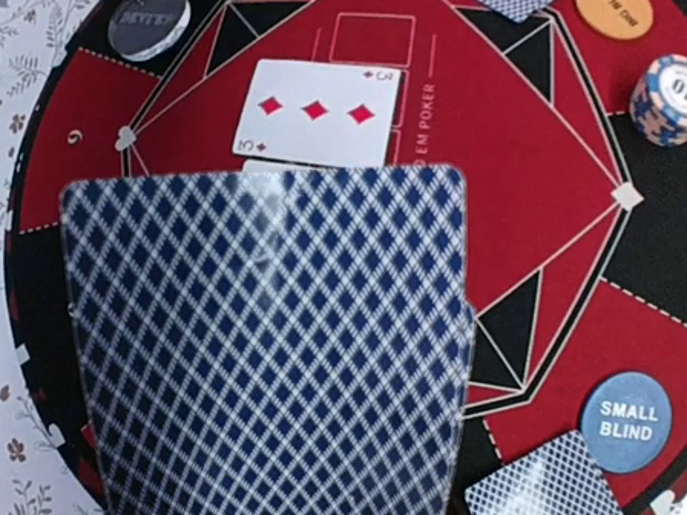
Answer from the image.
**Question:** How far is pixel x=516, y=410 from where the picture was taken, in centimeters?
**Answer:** ~23.1 cm

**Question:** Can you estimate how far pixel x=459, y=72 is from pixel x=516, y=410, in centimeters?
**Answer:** ~17.5 cm

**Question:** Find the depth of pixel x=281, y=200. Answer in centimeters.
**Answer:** ~6.5 cm

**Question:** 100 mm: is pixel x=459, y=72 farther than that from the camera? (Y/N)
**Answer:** Y

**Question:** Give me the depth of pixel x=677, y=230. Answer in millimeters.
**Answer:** ~231 mm

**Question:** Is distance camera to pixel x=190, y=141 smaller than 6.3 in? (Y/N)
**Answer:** N

